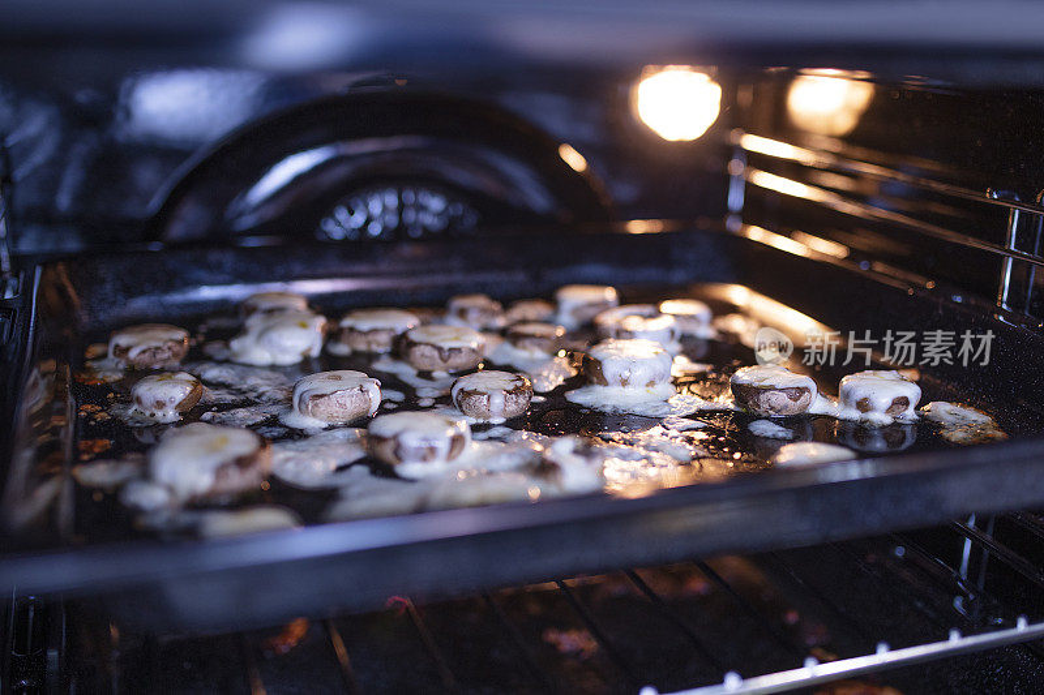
Q1. Grasp planning: width of the oven light located at column 677, row 102?
A1. 2.0 inches.

Q2. The oven light located at column 677, row 102 — depth?
A2. 32.0 inches.

Q3. Distance of the oven light located at column 677, row 102 relative to the roasted mushroom located at column 773, row 390?
A3. 9.4 inches.

